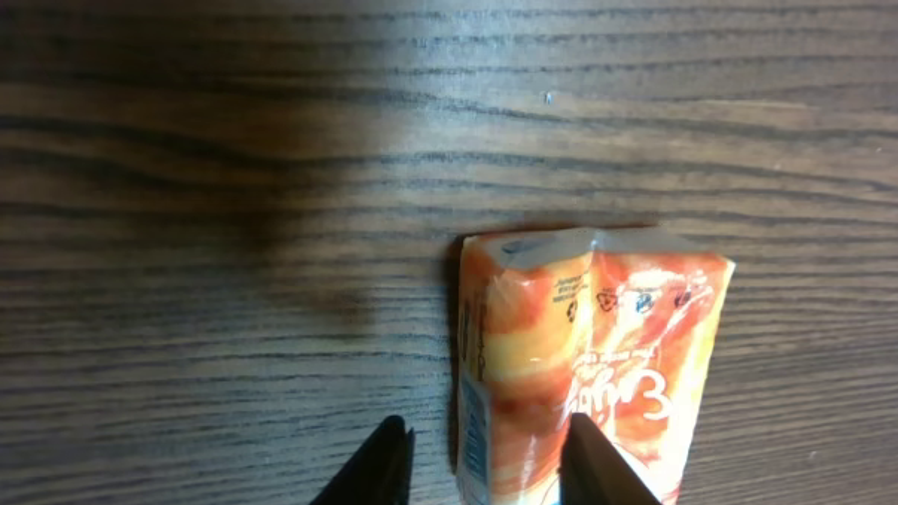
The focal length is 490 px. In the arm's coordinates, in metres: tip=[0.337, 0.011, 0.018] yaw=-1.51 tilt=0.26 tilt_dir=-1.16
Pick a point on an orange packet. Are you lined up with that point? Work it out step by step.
Orange packet: at (597, 358)
Spot straight below the gripper: (473, 440)
Gap right in the picture ≈ 0.024 m
Gap up in the picture ≈ 0.017 m
Picture right, in the arm's axes = (cos(yaw), sin(yaw)) = (cos(-1.51), sin(-1.51)) = (0.061, -0.998)
Picture up, in the arm's axes = (-sin(yaw), cos(yaw)) = (0.998, 0.061)
Move = gap right × picture right + gap up × picture up = 0.024 × (0.061, -0.998) + 0.017 × (0.998, 0.061) = (0.018, -0.023) m
Goal = tip + move = (0.337, 0.011) + (0.018, -0.023) = (0.355, -0.012) m
Length of the move = √(0.018² + (-0.023)²) = 0.029 m
Lined up (within 0.02 m)? 0.029 ≥ 0.02, so no
